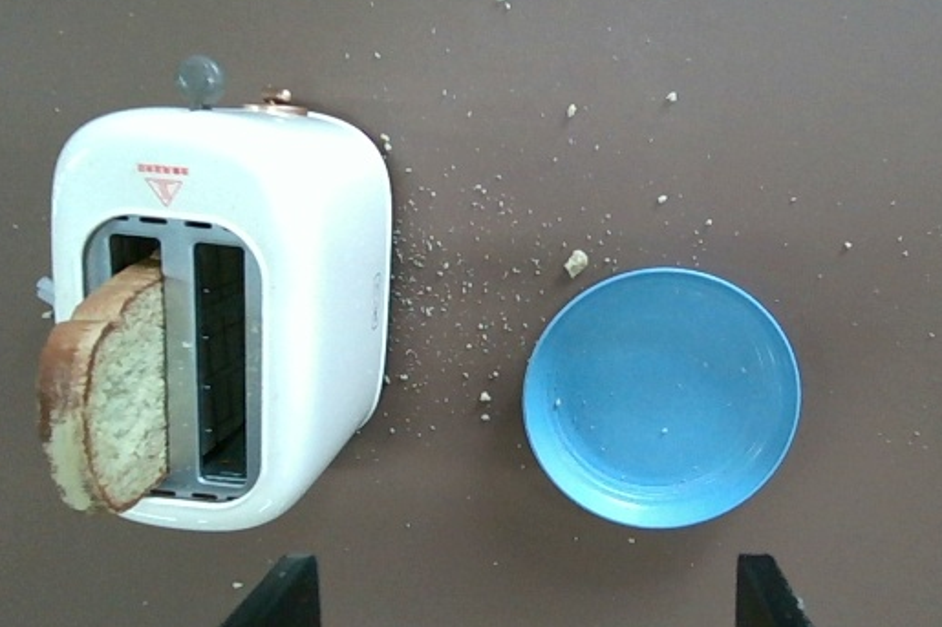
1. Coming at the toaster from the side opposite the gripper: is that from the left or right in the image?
left
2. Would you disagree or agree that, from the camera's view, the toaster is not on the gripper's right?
agree
